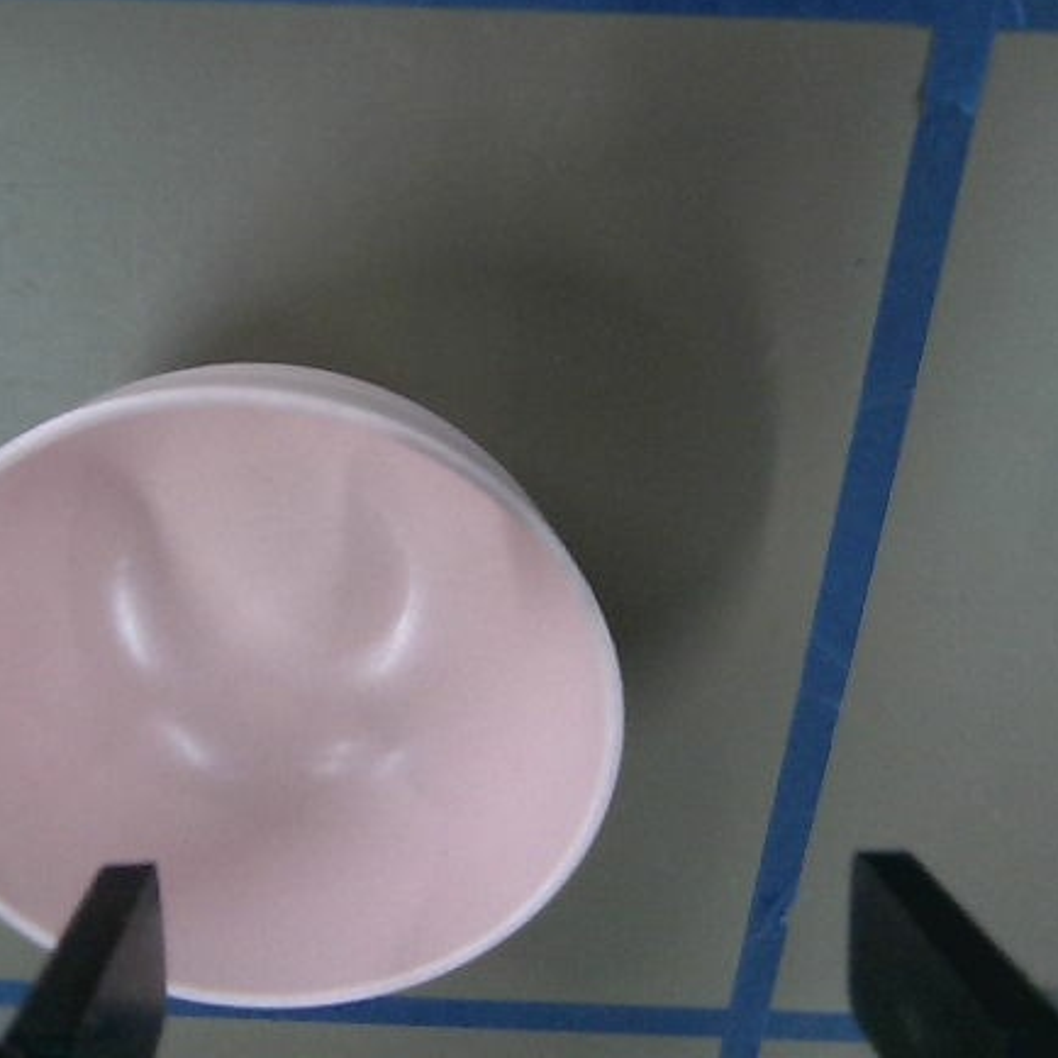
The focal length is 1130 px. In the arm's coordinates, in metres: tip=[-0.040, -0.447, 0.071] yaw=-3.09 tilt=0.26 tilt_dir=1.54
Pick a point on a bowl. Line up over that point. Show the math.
Bowl: at (240, 630)
Going straight down, the gripper lands at: (485, 674)
Offset right in the image ≈ -0.050 m
Offset up in the image ≈ -0.001 m
Image right, in the arm's axes = (cos(yaw), sin(yaw)) = (cos(-3.09), sin(-3.09)) = (-0.999, -0.052)
Image up, in the arm's axes = (-sin(yaw), cos(yaw)) = (0.052, -0.999)
Move = offset right × image right + offset up × image up = -0.050 × (-0.999, -0.052) + (-0.001) × (0.052, -0.999) = (0.050, 0.004) m
New position = tip + move = (-0.040, -0.447) + (0.050, 0.004) = (0.010, -0.443) m
Length of the move = √(0.050² + 0.004²) = 0.050 m
Lined up already (within 0.02 m)? 0.050 ≥ 0.02, so no
